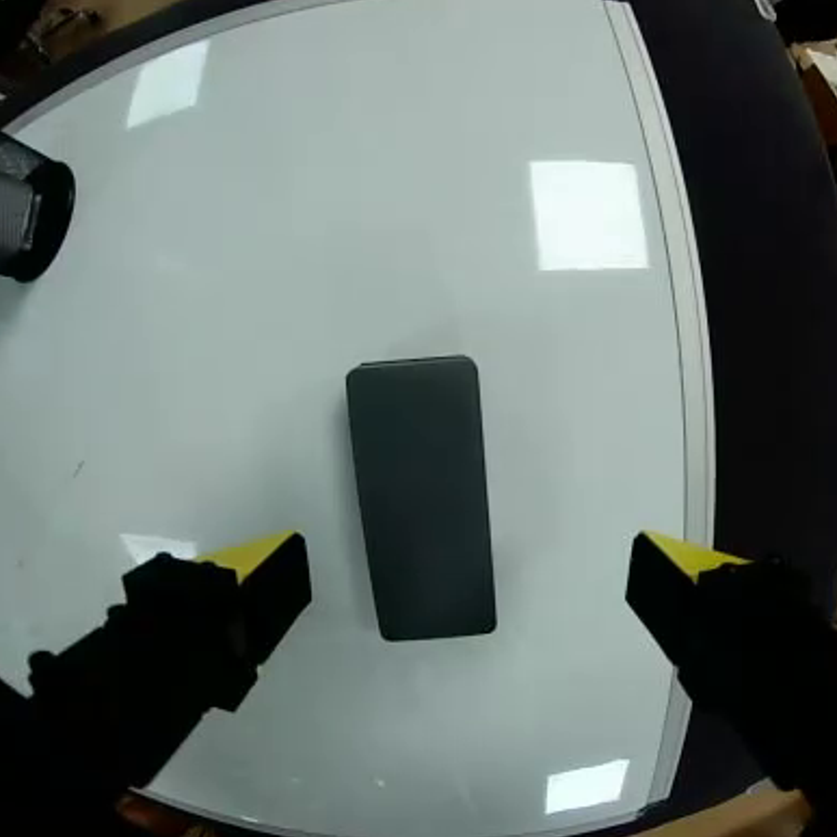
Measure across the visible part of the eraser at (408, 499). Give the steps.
Actual size ≈ 4.6 cm
Opposite edges: (361, 503), (488, 494)
Size in pixels = √((488 - 361)² + (503 - 494)²) = 127 px
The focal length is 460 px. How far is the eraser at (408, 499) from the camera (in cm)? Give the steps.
Depth = focal length · actual size / size in pixels = 460 · 4.6 / 127 = 16.7 cm
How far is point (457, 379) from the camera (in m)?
0.159
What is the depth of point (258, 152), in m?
0.194
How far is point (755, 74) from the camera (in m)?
0.202
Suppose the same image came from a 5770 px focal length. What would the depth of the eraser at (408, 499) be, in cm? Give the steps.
Depth = focal length · actual size / size in pixels = 5770 · 4.6 / 127 = 209.0 cm
